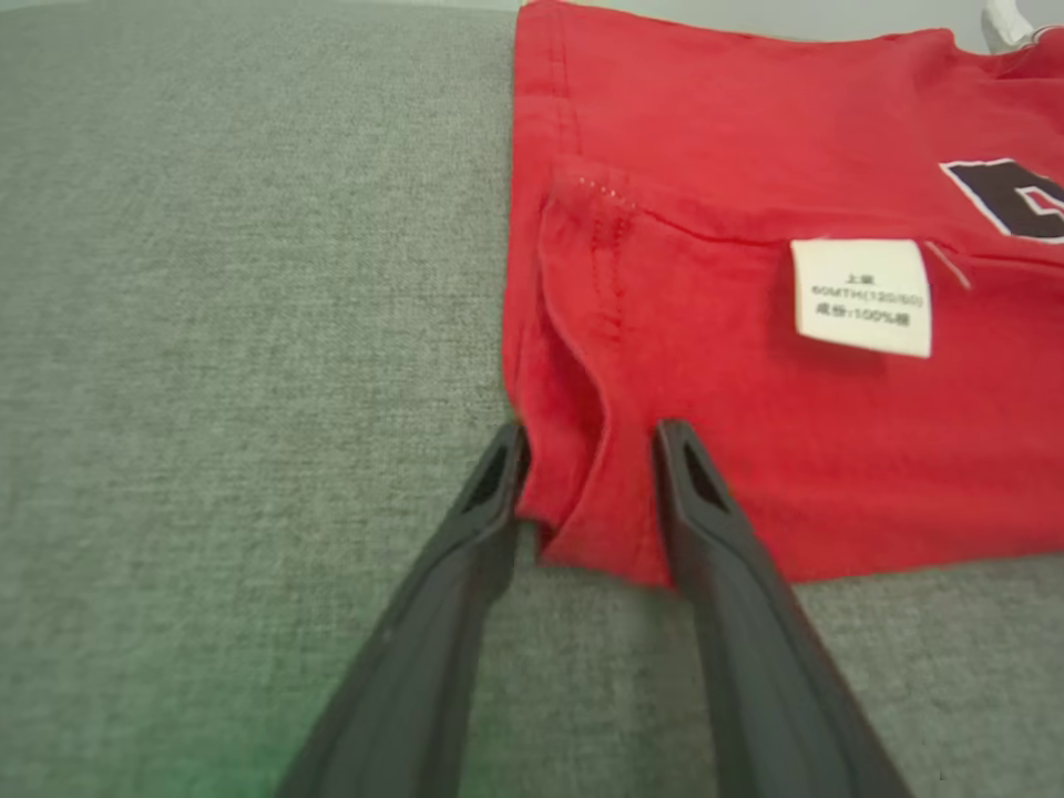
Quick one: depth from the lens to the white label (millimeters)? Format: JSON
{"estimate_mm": 108}
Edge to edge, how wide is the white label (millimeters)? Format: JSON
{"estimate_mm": 27}
